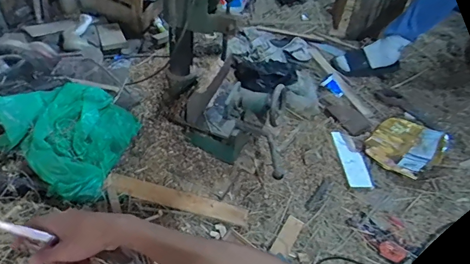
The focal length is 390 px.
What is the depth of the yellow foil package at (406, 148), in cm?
134.7
